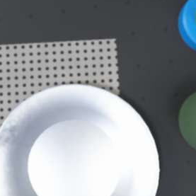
1. Is it more than 61 centimeters from the camera to the plate at pixel (73,169)?
no
2. How far would I have to move to get from the spot at (127,146) to the plate at pixel (73,169) in a straight line? (in centimetres)
8.0 centimeters
3. What distance separates the spot at (32,64) from the camera? (in centimetres)
39.2 centimeters
